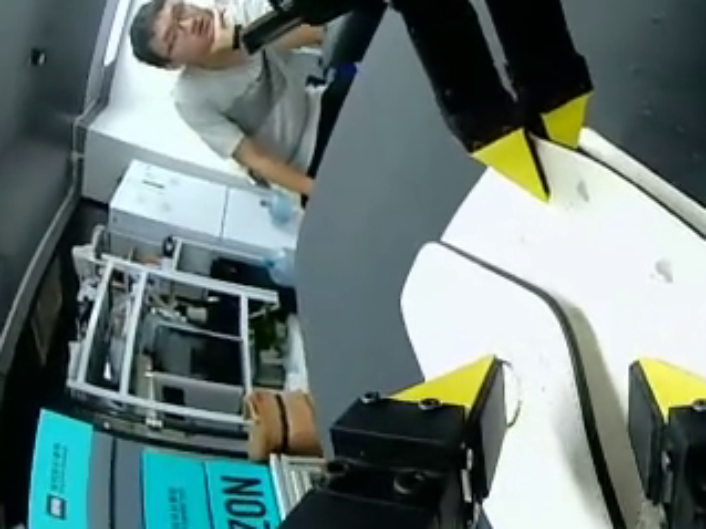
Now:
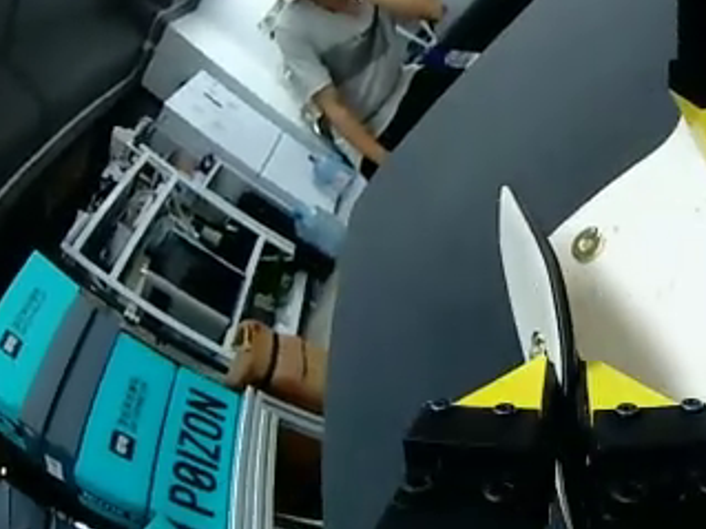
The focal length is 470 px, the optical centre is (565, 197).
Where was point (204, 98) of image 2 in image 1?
[144, 185]
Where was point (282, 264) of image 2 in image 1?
[271, 315]
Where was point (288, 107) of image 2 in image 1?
[223, 164]
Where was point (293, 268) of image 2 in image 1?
[283, 315]
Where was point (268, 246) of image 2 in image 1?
[253, 303]
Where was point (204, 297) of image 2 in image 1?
[213, 376]
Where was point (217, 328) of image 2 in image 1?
[234, 400]
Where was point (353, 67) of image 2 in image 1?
[259, 114]
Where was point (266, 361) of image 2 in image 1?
[278, 427]
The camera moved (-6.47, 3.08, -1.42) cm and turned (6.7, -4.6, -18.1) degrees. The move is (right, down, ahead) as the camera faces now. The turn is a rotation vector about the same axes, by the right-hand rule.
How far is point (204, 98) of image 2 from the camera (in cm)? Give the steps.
Same point in image 1: (144, 185)
Lens distortion: too large to triangulate
Depth: about 347.6 cm
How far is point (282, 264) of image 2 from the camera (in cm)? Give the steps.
Same point in image 1: (271, 315)
Lens distortion: too large to triangulate
Depth: about 341.4 cm
